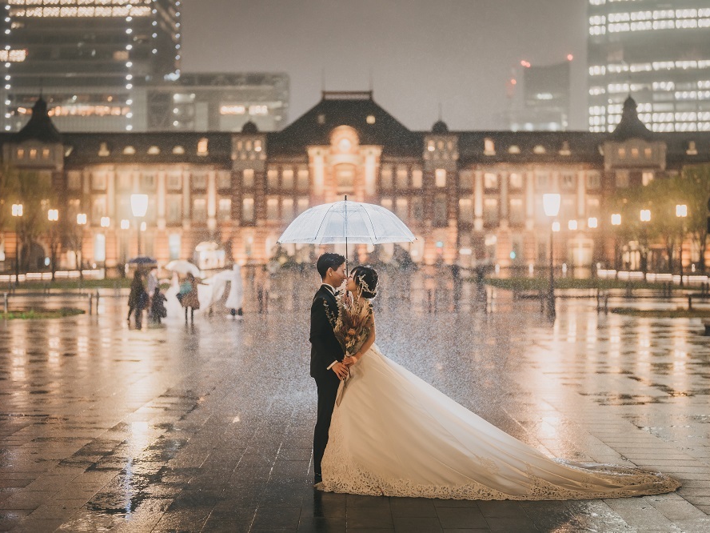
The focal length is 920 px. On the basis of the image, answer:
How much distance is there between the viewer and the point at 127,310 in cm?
3044

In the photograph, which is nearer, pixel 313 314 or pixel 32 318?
pixel 313 314

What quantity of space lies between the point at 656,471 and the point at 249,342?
39.9ft

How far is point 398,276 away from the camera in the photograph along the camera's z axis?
6204 cm

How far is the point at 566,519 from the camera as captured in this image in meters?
6.20

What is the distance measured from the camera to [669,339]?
19.6m

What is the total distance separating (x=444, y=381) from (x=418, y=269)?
65285mm

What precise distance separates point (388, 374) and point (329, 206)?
11.4ft

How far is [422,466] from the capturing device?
6731mm

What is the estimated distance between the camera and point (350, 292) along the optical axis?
707 centimetres

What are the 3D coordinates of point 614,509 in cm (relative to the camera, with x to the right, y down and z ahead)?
(182, 170, 647)

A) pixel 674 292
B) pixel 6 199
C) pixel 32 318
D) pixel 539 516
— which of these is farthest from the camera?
pixel 6 199

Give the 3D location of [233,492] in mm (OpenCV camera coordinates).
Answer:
(-916, 1696, 6932)

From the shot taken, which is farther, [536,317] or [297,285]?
[297,285]

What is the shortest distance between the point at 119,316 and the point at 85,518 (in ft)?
70.6

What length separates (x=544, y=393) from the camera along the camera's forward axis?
12.0 meters

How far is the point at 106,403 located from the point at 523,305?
22.1 meters

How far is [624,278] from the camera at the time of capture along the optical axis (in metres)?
59.0

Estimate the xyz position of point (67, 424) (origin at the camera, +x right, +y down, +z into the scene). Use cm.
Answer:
(-302, 166, 969)

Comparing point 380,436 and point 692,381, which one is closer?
point 380,436

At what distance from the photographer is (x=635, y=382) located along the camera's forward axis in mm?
13140

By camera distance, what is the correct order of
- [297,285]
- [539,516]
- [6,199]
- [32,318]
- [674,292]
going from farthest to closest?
[6,199] > [297,285] > [674,292] > [32,318] > [539,516]

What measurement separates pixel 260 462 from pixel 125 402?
3.78 meters
